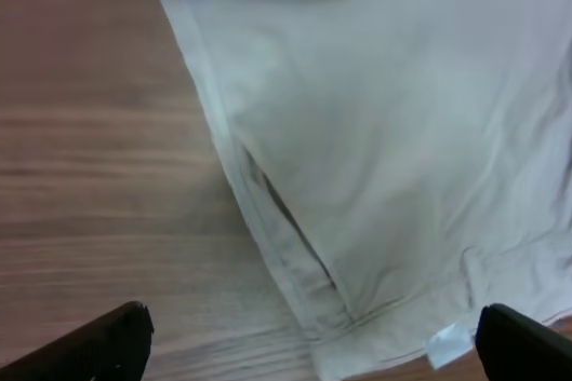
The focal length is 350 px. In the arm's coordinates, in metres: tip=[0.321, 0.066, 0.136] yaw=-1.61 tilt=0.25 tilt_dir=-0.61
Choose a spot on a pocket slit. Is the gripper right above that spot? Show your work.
Pocket slit: at (278, 201)
Where the gripper would land: (284, 197)
Offset right in the picture ≈ -0.004 m
Offset up in the picture ≈ -0.003 m
Picture right, in the arm's axes = (cos(yaw), sin(yaw)) = (cos(-1.61), sin(-1.61)) = (-0.039, -0.999)
Picture up, in the arm's axes = (-sin(yaw), cos(yaw)) = (0.999, -0.039)
Move = offset right × picture right + offset up × picture up = -0.004 × (-0.039, -0.999) + (-0.003) × (0.999, -0.039) = (-0.003, 0.004) m
Target = tip + move = (0.321, 0.066) + (-0.003, 0.004) = (0.318, 0.070) m
Distance to move = √((-0.003)² + 0.004²) = 0.005 m
Lined up (within 0.02 m)? 0.005 < 0.02, so yes
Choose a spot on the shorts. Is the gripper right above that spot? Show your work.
Shorts: at (425, 141)
Where the gripper would land: (284, 197)
Offset right in the picture ≈ 0.098 m
Offset up in the picture ≈ 0.037 m
Picture right, in the arm's axes = (cos(yaw), sin(yaw)) = (cos(-1.61), sin(-1.61)) = (-0.039, -0.999)
Picture up, in the arm's axes = (-sin(yaw), cos(yaw)) = (0.999, -0.039)
Move = offset right × picture right + offset up × picture up = 0.098 × (-0.039, -0.999) + 0.037 × (0.999, -0.039) = (0.033, -0.099) m
Target = tip + move = (0.321, 0.066) + (0.033, -0.099) = (0.354, -0.033) m
Distance to move = √(0.033² + (-0.099)²) = 0.104 m
Lined up (within 0.02 m)? 0.104 ≥ 0.02, so no
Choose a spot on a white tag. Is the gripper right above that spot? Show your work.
White tag: at (446, 345)
Where the gripper would land: (284, 197)
Offset right in the picture ≈ 0.126 m
Offset up in the picture ≈ -0.123 m
Picture right, in the arm's axes = (cos(yaw), sin(yaw)) = (cos(-1.61), sin(-1.61)) = (-0.039, -0.999)
Picture up, in the arm's axes = (-sin(yaw), cos(yaw)) = (0.999, -0.039)
Move = offset right × picture right + offset up × picture up = 0.126 × (-0.039, -0.999) + (-0.123) × (0.999, -0.039) = (-0.128, -0.121) m
Target = tip + move = (0.321, 0.066) + (-0.128, -0.121) = (0.193, -0.055) m
Distance to move = √((-0.128)² + (-0.121)²) = 0.176 m
Lined up (within 0.02 m)? 0.176 ≥ 0.02, so no
